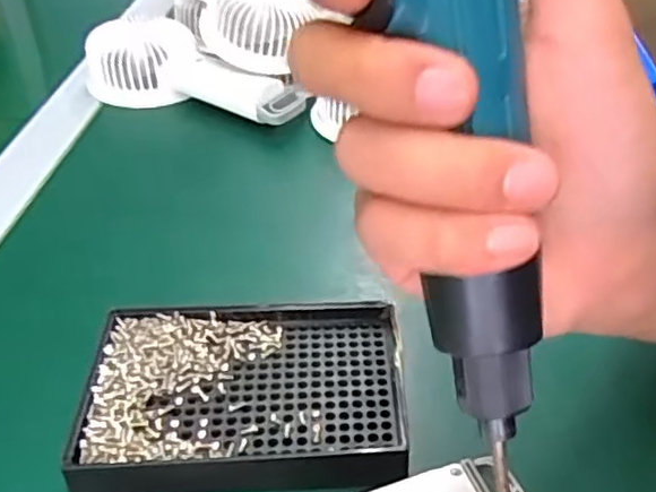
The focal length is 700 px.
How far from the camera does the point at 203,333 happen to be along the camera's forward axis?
343mm

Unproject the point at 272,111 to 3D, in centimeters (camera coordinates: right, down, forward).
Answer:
(-3.8, -9.5, 50.4)

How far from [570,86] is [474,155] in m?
0.03

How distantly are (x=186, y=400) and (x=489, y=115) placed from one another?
0.21 meters

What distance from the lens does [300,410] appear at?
0.31m

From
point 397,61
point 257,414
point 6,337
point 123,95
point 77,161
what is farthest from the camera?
point 123,95

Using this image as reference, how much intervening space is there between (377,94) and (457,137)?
0.068 feet

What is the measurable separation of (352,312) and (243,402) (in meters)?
0.07

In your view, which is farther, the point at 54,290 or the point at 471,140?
the point at 54,290

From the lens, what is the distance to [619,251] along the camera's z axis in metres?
0.18

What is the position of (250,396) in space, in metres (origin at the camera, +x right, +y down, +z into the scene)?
(-0.034, 0.067, 0.317)

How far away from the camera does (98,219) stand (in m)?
0.43

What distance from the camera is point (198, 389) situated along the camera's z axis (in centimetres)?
32.1

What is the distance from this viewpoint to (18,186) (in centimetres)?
47.7

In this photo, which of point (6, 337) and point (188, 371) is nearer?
point (188, 371)

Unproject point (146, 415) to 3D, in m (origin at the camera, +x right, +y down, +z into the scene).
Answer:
(-0.077, 0.073, 0.309)

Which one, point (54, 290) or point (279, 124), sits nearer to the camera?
point (54, 290)

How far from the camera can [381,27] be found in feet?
0.54

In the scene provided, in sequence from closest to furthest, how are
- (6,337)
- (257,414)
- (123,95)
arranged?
(257,414), (6,337), (123,95)

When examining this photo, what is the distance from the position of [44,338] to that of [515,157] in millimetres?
287

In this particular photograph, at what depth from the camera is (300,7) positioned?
52.2 centimetres

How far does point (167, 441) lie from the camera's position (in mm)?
300
